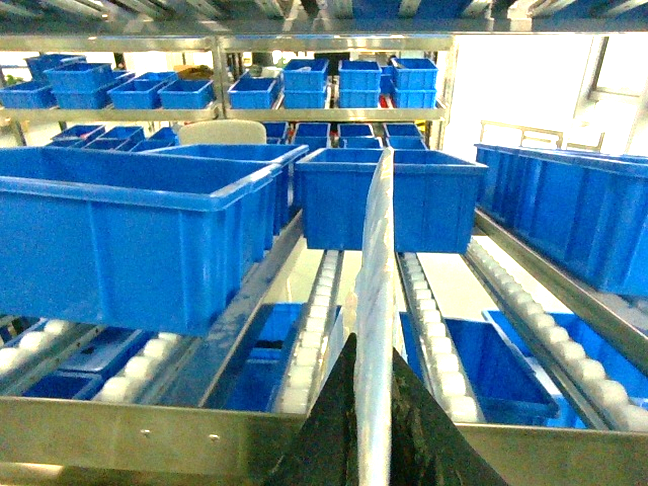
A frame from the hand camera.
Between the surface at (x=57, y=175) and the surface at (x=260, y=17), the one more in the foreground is the surface at (x=57, y=175).
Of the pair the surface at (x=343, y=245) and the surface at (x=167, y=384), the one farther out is the surface at (x=343, y=245).
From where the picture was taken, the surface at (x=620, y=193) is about fifty-three centimetres away.
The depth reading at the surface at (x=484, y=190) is one hundred two centimetres.
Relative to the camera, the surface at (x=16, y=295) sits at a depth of forty-nine centimetres.
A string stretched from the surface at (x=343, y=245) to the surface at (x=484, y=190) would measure forty-five centimetres.
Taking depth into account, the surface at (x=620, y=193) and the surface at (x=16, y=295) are seventy-seven centimetres apart.
